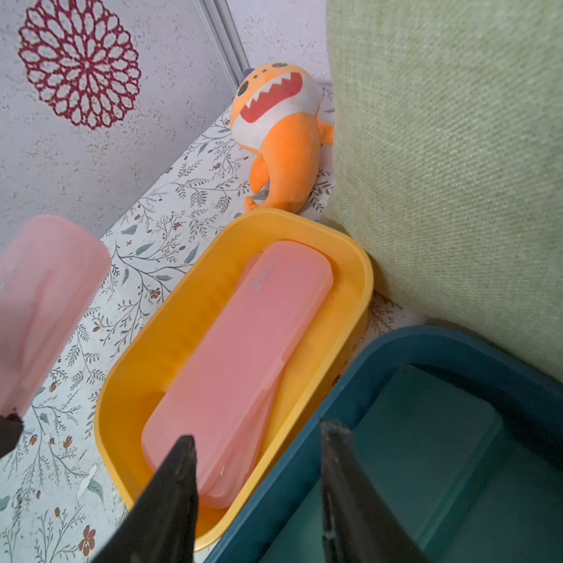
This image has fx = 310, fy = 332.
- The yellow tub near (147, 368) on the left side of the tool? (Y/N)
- Y
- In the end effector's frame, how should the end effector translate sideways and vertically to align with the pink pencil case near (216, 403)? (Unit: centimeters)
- left by 3.4 cm / down by 10.7 cm
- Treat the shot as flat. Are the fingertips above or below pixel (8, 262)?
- below
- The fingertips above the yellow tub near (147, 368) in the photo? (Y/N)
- N
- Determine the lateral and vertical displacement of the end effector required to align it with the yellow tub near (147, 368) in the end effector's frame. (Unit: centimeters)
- left by 10.8 cm / down by 12.2 cm
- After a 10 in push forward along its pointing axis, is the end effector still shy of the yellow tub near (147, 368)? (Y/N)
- N
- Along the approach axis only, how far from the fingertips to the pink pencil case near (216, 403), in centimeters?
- 11.7 cm
